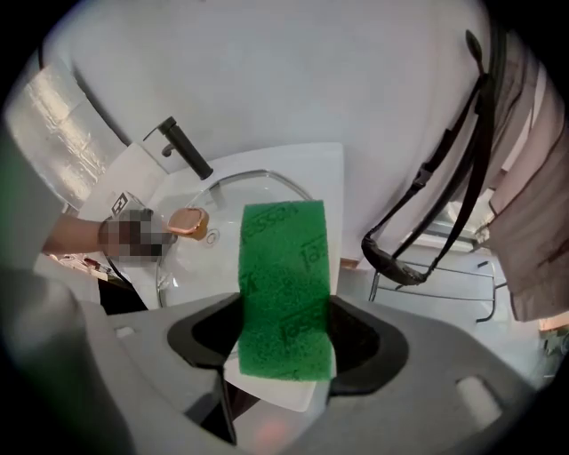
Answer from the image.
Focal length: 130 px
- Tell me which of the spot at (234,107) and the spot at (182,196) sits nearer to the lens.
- Between the spot at (234,107) and the spot at (182,196), the one closer to the camera is the spot at (234,107).
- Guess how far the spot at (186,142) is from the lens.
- The distance from the camera to the spot at (186,142) is 24.7 cm.
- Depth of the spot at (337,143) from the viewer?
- From the viewpoint of this photo, the spot at (337,143) is 23.4 cm away.
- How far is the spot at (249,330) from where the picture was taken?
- The image puts the spot at (249,330) at a depth of 9.5 cm.
